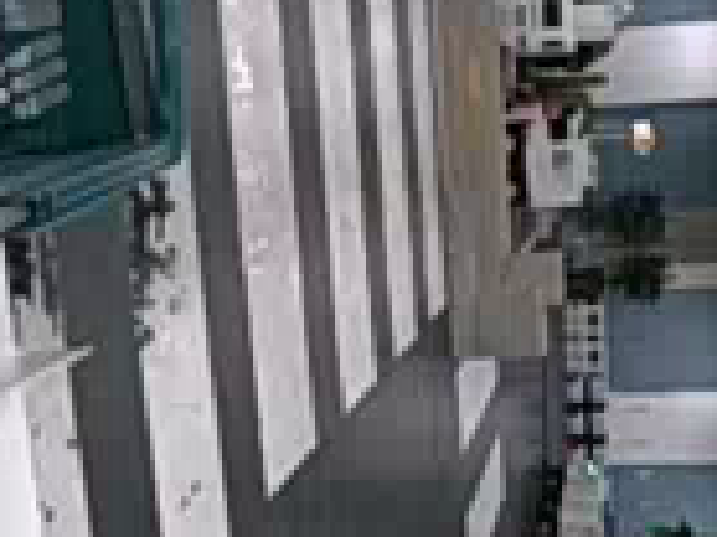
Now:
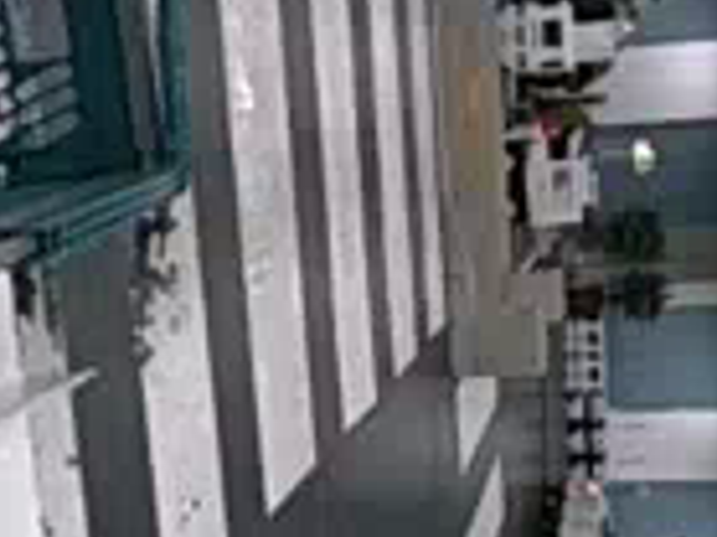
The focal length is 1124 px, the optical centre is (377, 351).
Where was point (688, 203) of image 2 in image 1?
[688, 184]
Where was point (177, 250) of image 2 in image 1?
[176, 231]
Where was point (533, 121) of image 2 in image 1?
[534, 101]
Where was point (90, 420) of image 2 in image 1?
[88, 400]
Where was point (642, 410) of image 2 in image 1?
[642, 392]
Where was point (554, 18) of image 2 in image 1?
out of view
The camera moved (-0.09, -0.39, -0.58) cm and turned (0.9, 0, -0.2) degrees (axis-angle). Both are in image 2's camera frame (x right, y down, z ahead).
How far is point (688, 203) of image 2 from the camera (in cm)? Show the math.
Match in image 1: (688, 184)
Lens distortion: small
Corrected for the turn = (688, 184) rotated by (-0.9, 0, 0.2) degrees = (688, 203)
Shift in x = 688 − 688 = 0 px, too small to triangulate
Depth by eye ≈ 1165.7 cm
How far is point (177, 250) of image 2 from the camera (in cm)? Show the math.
Match in image 1: (176, 231)
Lens distortion: small
Corrected for the turn = (176, 231) rotated by (-0.9, 0, 0.2) degrees = (177, 248)
Shift in y = 248 − 250 = -2 px, too small to triangulate
Depth by eye ≈ 270.8 cm
